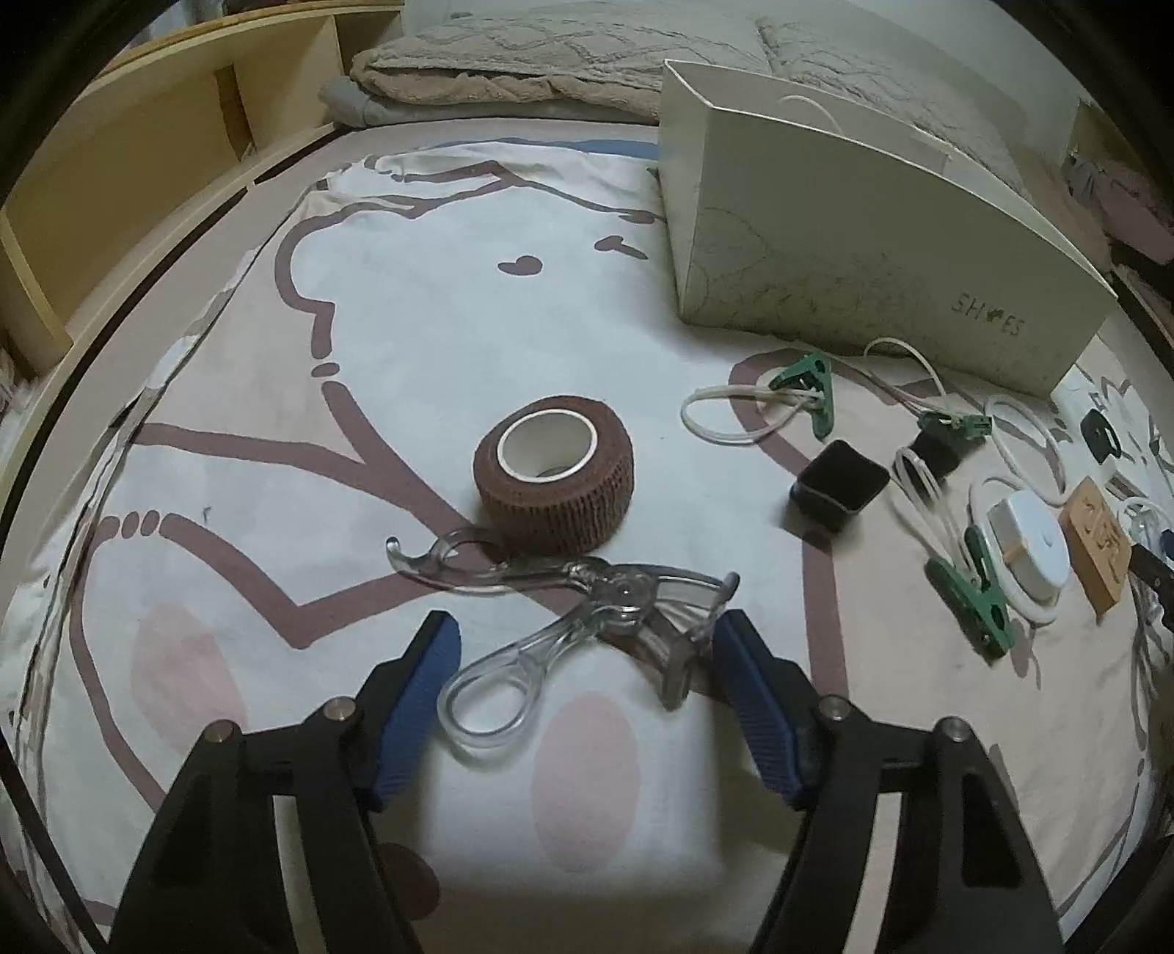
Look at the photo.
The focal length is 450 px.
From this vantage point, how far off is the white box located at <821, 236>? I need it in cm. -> 15.2 centimeters.
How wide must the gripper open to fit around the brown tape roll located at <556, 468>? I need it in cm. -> 4.4 centimeters.
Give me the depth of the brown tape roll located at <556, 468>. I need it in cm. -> 12.3 centimeters.
